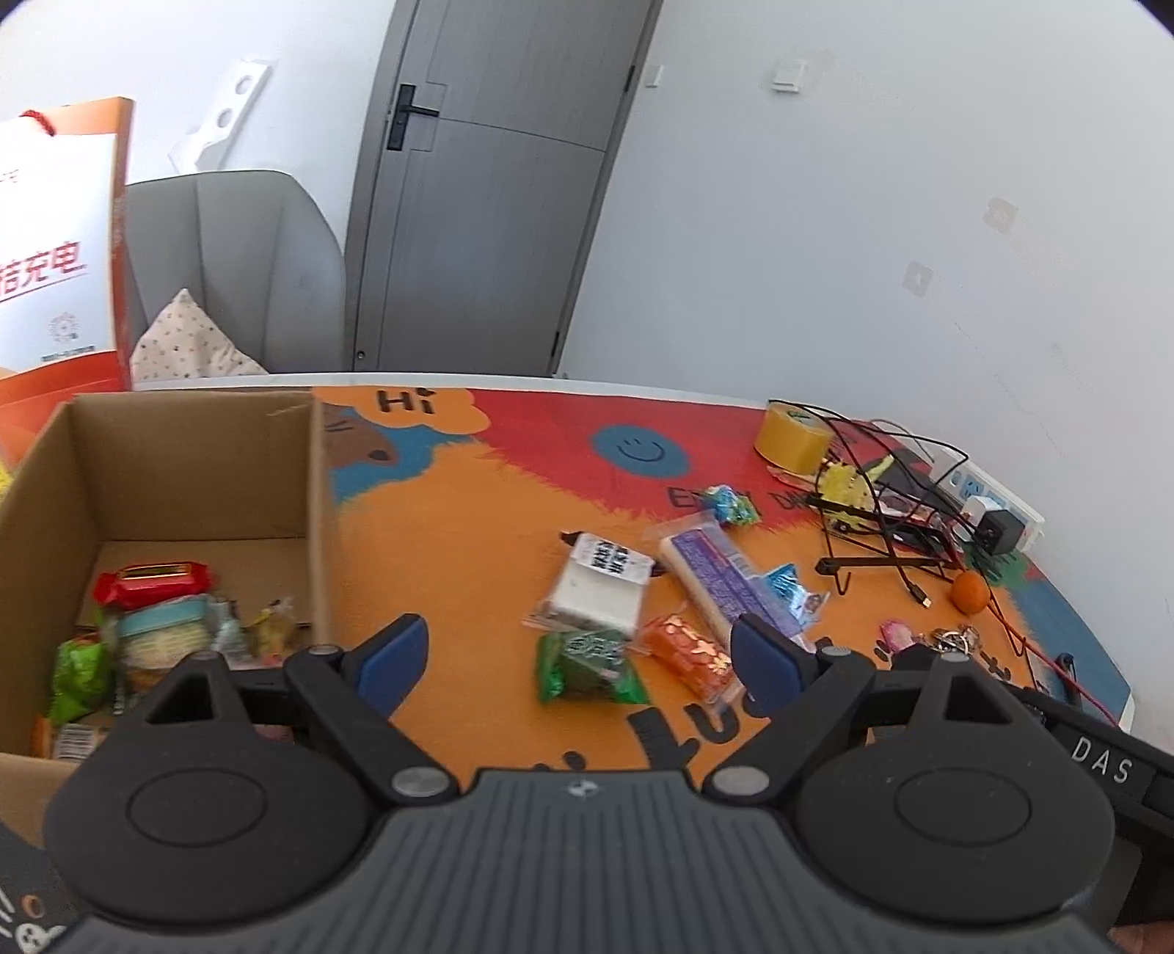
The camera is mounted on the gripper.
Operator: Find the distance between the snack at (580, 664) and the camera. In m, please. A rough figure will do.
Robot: approx. 0.25 m
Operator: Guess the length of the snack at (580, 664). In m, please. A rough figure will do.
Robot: approx. 0.05 m
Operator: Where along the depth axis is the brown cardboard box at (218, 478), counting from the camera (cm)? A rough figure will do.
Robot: approx. 25 cm
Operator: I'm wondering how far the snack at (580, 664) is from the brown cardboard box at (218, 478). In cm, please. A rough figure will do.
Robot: approx. 22 cm
